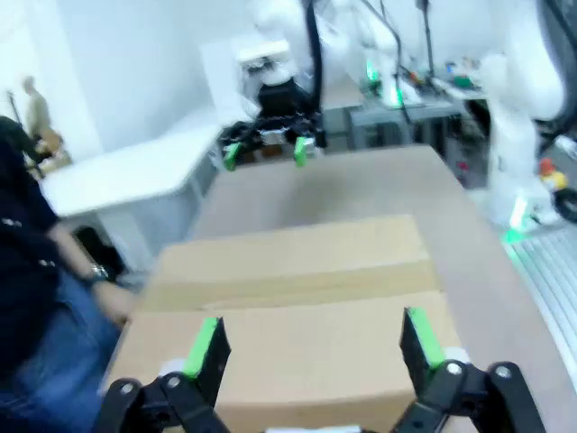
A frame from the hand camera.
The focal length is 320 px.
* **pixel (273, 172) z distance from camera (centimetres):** 83.4
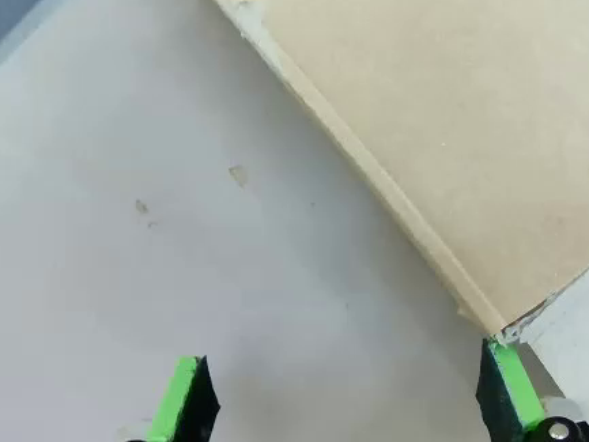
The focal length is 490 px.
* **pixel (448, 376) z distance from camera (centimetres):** 22.6
